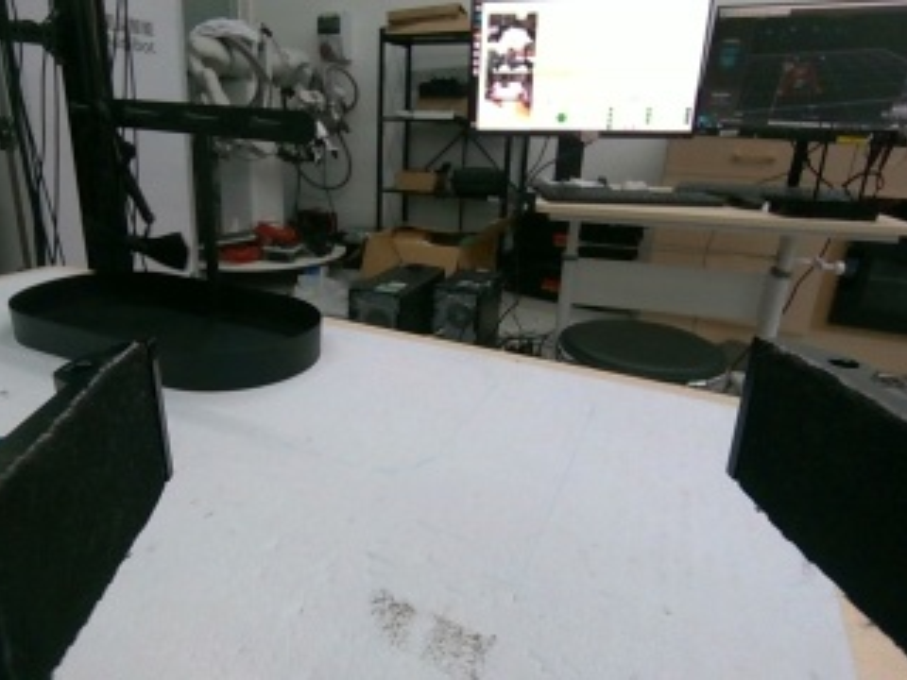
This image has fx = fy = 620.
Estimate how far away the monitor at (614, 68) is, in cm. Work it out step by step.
Physical size ≈ 59.4 cm
Edge pixels: (471, 68), (701, 68)
Apparent size = 701 - 471 = 230 px
Depth = focal length × physical size / apparent size = 620 × 59.4 / 230 = 160.1 cm
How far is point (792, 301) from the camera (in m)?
2.227
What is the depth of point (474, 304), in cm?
186.8
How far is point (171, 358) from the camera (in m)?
0.431
